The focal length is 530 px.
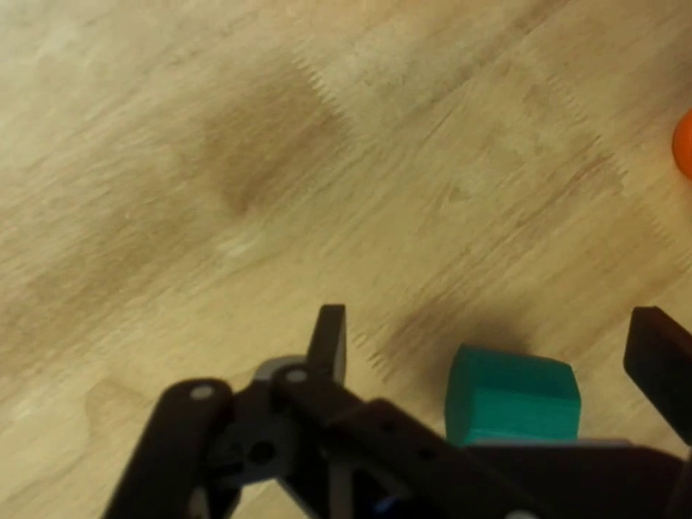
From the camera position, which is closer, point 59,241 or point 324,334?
point 324,334

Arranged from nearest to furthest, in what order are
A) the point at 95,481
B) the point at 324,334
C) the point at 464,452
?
the point at 464,452 < the point at 324,334 < the point at 95,481

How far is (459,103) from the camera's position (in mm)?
214

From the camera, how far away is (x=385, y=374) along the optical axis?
20.9 centimetres

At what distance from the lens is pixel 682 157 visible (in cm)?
21.3

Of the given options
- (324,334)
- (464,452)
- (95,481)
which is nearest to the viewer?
(464,452)

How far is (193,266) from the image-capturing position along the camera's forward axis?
0.679ft

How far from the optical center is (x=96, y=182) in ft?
0.676

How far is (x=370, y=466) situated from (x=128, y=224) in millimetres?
155

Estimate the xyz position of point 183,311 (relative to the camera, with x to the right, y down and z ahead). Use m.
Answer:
(-0.061, 0.020, 0.206)

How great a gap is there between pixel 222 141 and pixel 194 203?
1.03 inches

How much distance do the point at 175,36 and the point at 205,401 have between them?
15.8 centimetres

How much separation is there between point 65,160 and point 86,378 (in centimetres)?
8.1

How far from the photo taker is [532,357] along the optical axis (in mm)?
197

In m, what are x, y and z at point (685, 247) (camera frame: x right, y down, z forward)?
(0.146, -0.005, 0.217)

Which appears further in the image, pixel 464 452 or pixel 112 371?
pixel 112 371

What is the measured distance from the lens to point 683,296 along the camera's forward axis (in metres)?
0.216

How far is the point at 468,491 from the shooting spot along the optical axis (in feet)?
0.238

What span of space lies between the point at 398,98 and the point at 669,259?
0.134 meters

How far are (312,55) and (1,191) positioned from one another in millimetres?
126

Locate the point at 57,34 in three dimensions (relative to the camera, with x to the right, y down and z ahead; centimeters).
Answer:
(-10.7, -8.4, 20.7)

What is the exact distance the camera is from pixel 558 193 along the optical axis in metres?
0.215
